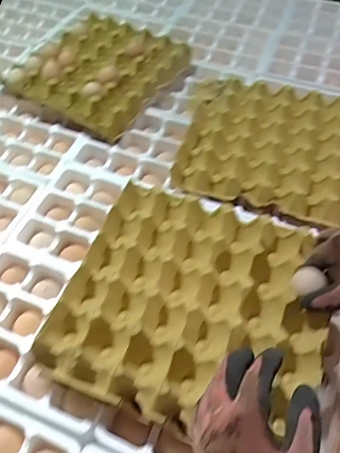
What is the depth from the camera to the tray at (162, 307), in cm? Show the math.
Edges: (52, 308), (320, 383)
True span parallel to the image plane ≈ 33.0 cm
Span in the image = sqrt((320 - 52)^2 + (383 - 308)^2) = 278 px
Focal length ≈ 430 px
Distance from the camera = focal length * true span / span in the image = 430 * 33.0 / 278 = 51.0 cm
